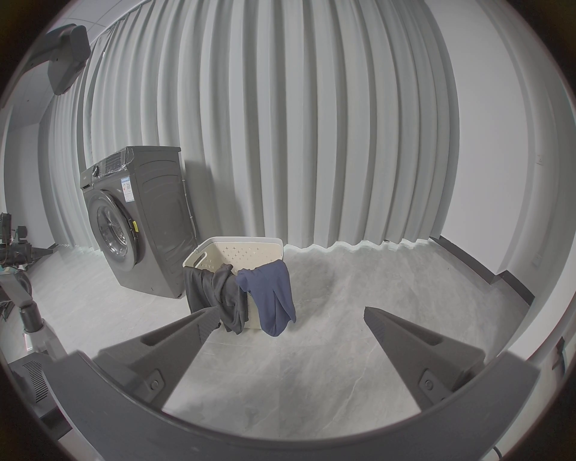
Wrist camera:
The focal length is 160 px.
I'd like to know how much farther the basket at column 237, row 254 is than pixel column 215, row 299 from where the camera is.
10.9 in
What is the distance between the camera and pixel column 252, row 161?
38.3 in
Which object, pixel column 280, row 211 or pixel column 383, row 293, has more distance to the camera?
Pixel column 280, row 211
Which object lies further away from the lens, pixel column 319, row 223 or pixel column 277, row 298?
Pixel column 319, row 223
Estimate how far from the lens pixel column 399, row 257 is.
43.1 in
